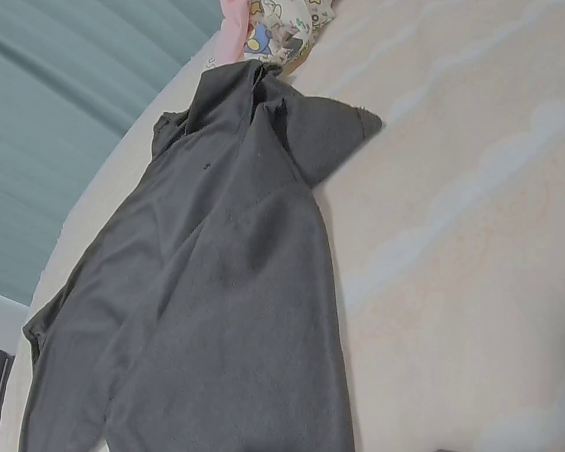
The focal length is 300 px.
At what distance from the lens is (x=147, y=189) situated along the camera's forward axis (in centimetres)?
38.1

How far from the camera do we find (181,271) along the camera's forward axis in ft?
0.610

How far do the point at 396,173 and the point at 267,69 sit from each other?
0.640ft

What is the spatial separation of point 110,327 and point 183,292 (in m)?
0.138

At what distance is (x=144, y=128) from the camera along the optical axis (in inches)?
32.64

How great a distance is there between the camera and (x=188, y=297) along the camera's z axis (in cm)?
16.8

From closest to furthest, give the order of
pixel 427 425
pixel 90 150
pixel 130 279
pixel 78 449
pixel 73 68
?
pixel 427 425 → pixel 78 449 → pixel 130 279 → pixel 73 68 → pixel 90 150

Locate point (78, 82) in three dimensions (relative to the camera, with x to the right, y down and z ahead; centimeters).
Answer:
(-100.8, -78.8, 136.3)

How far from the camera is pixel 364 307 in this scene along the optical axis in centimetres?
10.6

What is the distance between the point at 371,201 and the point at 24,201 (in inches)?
88.04

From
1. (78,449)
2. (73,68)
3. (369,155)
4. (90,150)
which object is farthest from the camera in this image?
(90,150)

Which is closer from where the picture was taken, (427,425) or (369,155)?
(427,425)

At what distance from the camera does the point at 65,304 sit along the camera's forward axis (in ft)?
1.426

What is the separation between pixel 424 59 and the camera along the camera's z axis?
17.6cm

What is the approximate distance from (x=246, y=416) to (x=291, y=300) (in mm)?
52

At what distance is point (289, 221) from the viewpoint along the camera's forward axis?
0.155 meters

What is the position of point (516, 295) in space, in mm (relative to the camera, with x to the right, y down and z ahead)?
(71, 17, 76)

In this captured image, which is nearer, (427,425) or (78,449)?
(427,425)

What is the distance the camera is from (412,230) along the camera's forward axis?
0.113 m

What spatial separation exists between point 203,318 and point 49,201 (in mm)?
2097

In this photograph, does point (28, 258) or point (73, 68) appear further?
point (28, 258)

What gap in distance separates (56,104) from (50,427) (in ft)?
5.531

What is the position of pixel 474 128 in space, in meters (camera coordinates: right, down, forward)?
(0.082, -0.047, 0.122)
